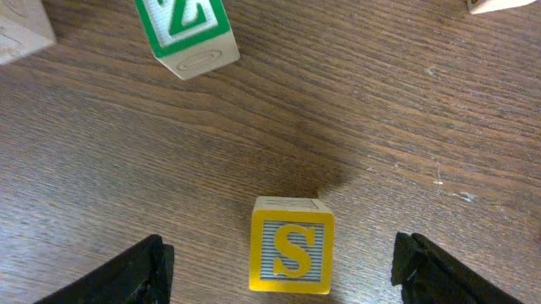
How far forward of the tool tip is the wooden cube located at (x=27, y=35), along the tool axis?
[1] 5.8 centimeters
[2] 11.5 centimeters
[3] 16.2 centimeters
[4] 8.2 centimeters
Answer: 1
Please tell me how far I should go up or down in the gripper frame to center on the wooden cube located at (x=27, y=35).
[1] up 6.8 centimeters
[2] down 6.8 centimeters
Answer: 1
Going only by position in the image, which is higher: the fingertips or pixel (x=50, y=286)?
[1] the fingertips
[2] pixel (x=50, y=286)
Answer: 1
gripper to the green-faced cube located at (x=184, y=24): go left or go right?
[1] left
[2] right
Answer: 1
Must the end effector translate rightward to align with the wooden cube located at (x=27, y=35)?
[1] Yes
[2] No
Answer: 2
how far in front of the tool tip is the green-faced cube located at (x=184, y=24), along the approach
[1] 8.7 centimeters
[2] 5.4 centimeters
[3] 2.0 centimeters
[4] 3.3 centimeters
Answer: 4
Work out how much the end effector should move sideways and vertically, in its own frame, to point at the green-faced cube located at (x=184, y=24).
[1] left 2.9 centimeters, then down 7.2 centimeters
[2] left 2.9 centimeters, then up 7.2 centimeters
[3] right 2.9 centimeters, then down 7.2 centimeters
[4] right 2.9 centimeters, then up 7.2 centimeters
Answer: 2
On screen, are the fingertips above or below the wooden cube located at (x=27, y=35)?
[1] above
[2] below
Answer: 2
